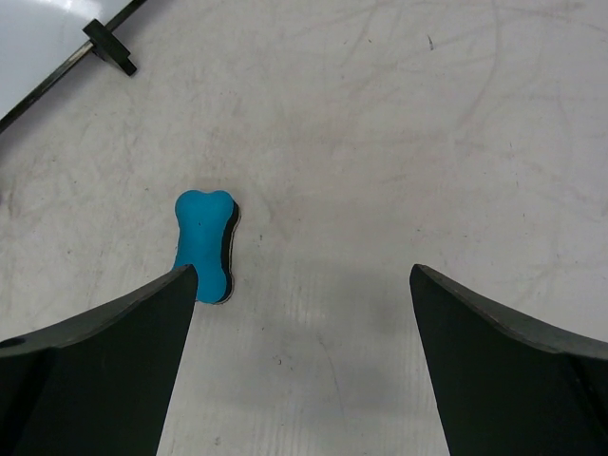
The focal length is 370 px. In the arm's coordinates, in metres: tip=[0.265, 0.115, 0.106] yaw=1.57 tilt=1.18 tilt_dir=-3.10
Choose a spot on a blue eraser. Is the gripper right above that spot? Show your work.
Blue eraser: at (207, 216)
Going straight down, the gripper lands at: (318, 302)
Offset right in the picture ≈ -0.068 m
Offset up in the picture ≈ 0.052 m
Picture right, in the arm's axes = (cos(yaw), sin(yaw)) = (cos(1.57), sin(1.57)) = (0.001, 1.000)
Picture up, in the arm's axes = (-sin(yaw), cos(yaw)) = (-1.000, 0.001)
Move = offset right × picture right + offset up × picture up = -0.068 × (0.001, 1.000) + 0.052 × (-1.000, 0.001) = (-0.052, -0.068) m
Target = tip + move = (0.265, 0.115) + (-0.052, -0.068) = (0.213, 0.047) m
Length of the move = √((-0.052)² + (-0.068)²) = 0.086 m
Lined up (within 0.02 m)? 0.086 ≥ 0.02, so no
